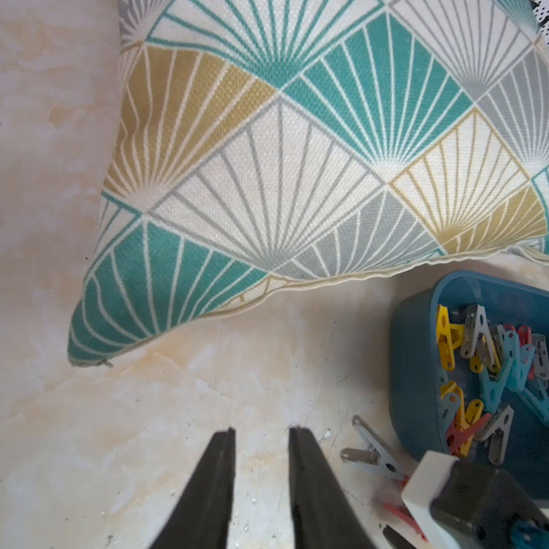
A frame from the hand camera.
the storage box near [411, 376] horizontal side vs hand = right
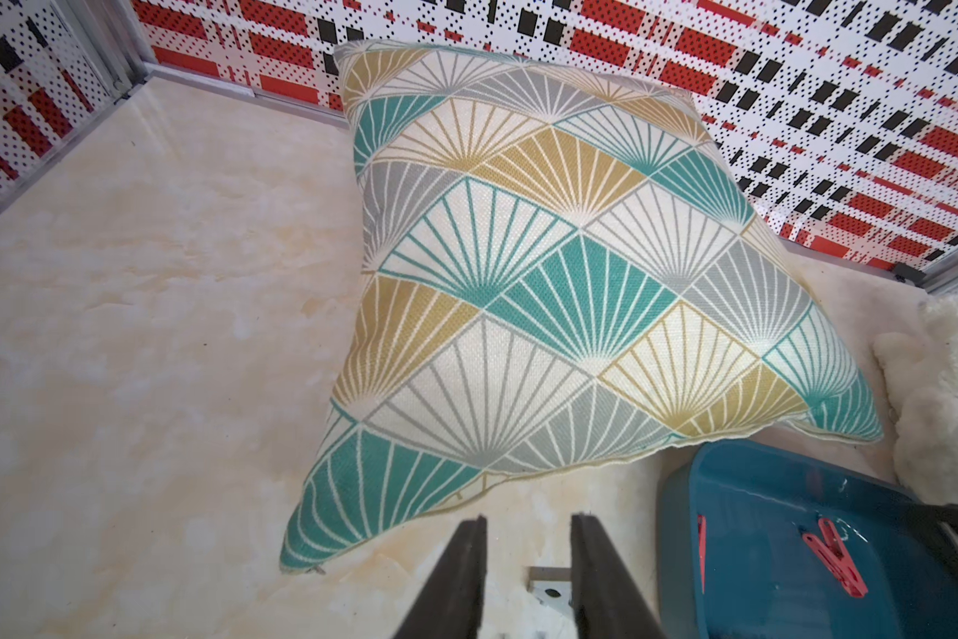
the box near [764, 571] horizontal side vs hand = right
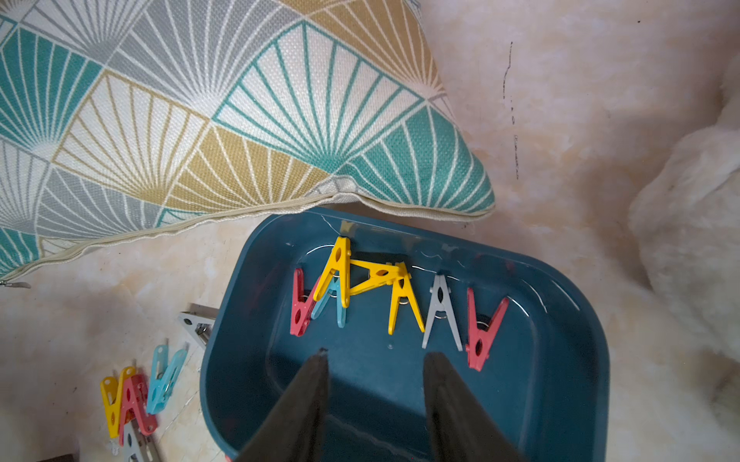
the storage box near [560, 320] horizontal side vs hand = right
